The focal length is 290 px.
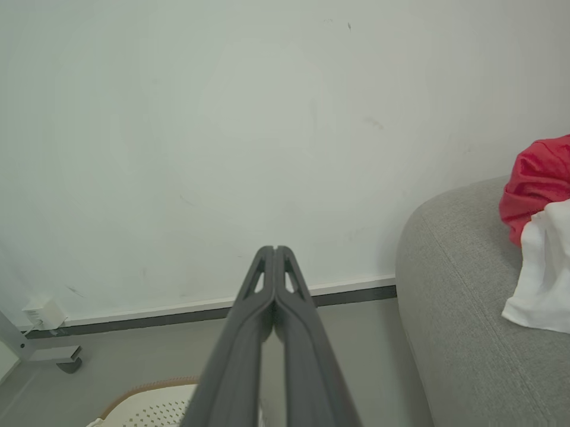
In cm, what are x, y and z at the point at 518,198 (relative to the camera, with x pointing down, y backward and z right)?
(-1.4, -27.0, 21.7)

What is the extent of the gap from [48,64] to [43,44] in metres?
0.04

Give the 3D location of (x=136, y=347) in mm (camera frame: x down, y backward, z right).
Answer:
(385, -799, -427)

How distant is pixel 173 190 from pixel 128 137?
0.441ft

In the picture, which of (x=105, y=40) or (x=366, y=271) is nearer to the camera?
(x=105, y=40)

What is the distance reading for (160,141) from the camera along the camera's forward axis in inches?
23.49

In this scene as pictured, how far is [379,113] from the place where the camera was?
0.54m

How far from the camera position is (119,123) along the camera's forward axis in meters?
0.59

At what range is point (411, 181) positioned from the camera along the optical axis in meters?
0.59

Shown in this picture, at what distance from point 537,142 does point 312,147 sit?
36.0 centimetres

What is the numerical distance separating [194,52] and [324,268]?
1.701 ft

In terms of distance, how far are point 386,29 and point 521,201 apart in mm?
354

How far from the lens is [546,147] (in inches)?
10.24

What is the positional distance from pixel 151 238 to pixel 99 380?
41.5 centimetres

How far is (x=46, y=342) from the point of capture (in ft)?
2.94

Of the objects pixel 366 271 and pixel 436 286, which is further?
pixel 366 271

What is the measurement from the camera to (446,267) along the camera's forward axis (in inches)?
13.39

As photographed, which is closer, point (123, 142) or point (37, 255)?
point (123, 142)

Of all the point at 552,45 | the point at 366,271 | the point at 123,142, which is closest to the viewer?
the point at 552,45

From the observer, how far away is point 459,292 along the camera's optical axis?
1.001 ft

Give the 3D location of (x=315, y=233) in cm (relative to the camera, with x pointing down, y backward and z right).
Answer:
(4.5, -66.1, 6.9)

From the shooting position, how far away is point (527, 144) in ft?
1.75

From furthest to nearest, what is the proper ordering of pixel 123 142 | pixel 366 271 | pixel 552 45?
pixel 366 271 > pixel 123 142 > pixel 552 45
